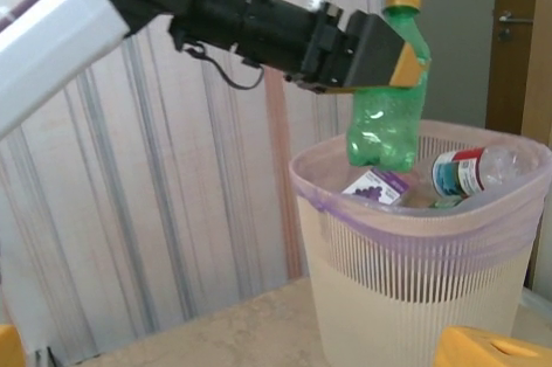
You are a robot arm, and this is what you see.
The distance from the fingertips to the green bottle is 33.8 cm.
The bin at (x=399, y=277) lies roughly 38.4 cm from the fingertips.
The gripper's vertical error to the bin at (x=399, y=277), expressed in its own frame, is 20.5 cm down.
